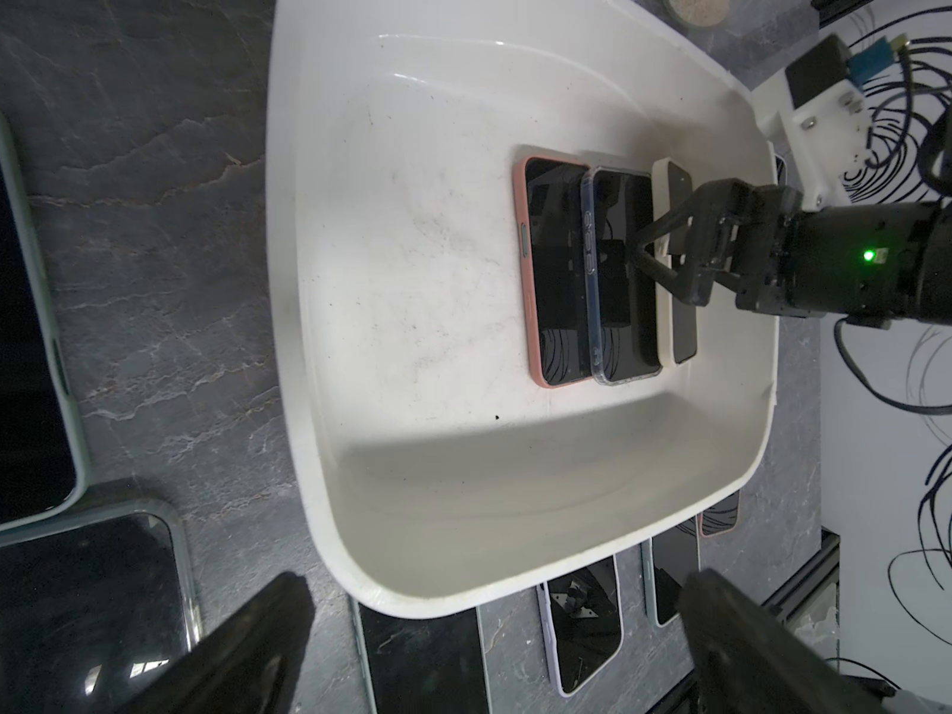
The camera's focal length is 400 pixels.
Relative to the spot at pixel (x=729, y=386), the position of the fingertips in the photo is lower.
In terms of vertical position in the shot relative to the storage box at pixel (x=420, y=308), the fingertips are further down.
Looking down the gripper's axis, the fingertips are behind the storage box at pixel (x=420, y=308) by 0.163 m.
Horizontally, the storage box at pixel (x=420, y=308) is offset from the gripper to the left.
